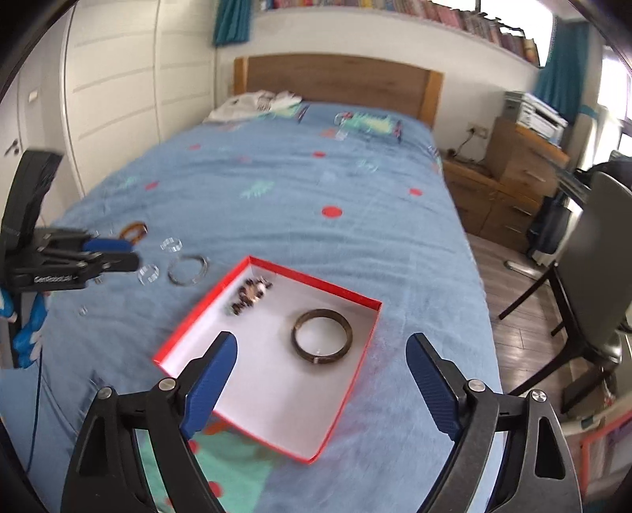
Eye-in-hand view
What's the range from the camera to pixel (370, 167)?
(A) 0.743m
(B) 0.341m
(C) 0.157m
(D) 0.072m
(A)
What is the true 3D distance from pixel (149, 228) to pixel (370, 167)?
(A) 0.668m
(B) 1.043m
(A)
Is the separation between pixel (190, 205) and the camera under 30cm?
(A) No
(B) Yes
(A)
